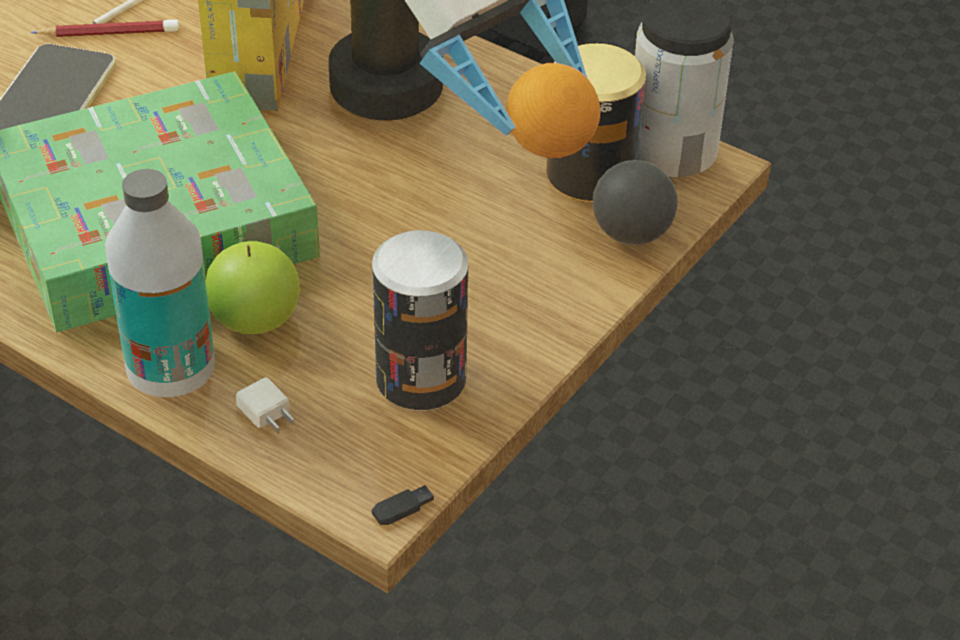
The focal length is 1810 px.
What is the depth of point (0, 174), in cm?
140.1
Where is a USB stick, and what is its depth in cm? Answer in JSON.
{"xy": [401, 505], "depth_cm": 122.9}
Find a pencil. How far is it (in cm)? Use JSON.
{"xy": [110, 28], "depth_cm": 161.9}
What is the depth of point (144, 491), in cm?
235.7
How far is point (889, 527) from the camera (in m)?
2.34
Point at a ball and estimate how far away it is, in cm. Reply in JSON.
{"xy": [635, 202], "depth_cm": 138.7}
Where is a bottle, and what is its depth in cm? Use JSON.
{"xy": [159, 290], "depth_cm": 123.4}
